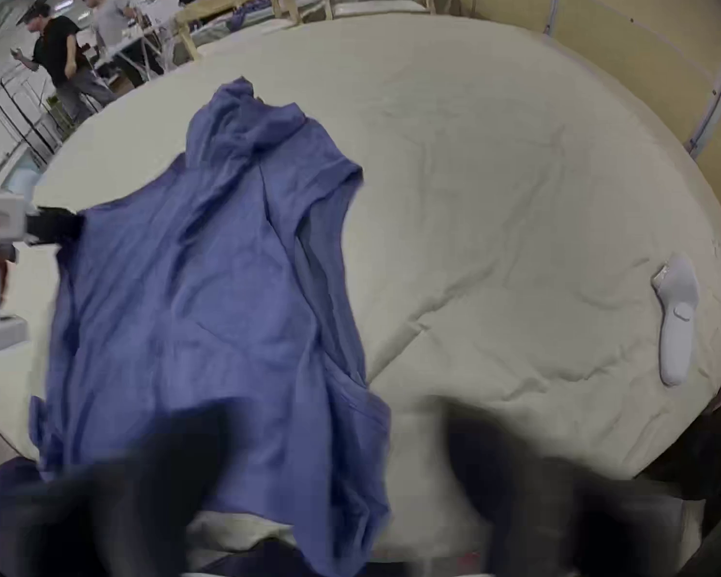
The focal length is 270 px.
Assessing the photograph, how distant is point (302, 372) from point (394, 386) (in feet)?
0.194

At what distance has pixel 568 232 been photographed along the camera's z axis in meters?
0.209

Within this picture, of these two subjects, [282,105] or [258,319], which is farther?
[282,105]

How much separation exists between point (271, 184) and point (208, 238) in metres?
0.083

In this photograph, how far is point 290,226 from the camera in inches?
8.81

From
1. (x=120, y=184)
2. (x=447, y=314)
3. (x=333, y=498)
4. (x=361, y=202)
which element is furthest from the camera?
(x=120, y=184)

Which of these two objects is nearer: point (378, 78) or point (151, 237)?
point (151, 237)

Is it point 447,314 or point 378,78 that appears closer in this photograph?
point 447,314

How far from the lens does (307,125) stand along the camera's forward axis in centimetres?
29.3

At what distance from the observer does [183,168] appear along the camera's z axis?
0.286m

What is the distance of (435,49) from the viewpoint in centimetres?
40.8

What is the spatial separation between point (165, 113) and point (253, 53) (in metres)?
0.294

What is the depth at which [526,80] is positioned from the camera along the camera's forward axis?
13.72 inches

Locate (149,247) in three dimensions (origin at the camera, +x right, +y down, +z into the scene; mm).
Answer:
(-225, -43, 234)

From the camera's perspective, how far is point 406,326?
185 millimetres

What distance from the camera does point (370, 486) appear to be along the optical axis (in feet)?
0.458

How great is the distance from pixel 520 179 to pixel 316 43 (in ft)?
1.913

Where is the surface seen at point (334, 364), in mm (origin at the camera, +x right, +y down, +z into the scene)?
(-16, 48, 169)

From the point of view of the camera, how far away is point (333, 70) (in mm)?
372

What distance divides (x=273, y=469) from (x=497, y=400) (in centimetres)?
14.5

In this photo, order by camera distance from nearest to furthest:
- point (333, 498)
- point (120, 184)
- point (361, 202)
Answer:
1. point (333, 498)
2. point (361, 202)
3. point (120, 184)

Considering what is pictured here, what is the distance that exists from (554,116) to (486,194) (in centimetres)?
25.5

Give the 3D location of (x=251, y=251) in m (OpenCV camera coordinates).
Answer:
(-0.092, -0.031, 0.218)
